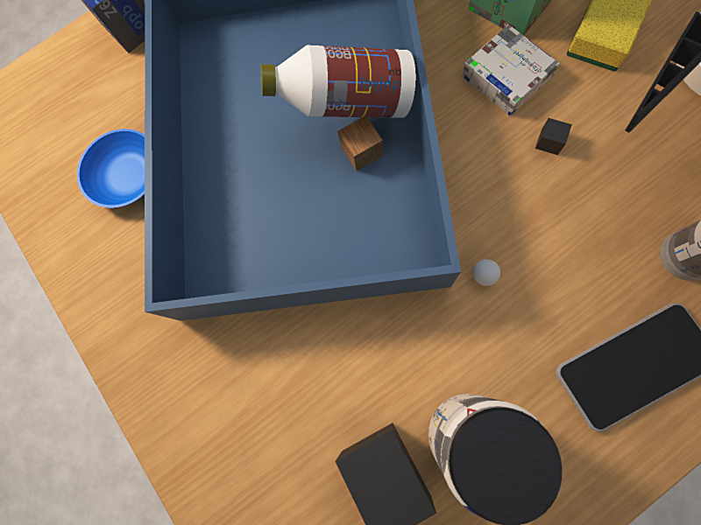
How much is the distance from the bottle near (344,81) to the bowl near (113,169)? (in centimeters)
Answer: 31.1cm
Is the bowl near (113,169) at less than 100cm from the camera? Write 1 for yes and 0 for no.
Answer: 1
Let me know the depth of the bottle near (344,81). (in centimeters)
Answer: 44.4cm
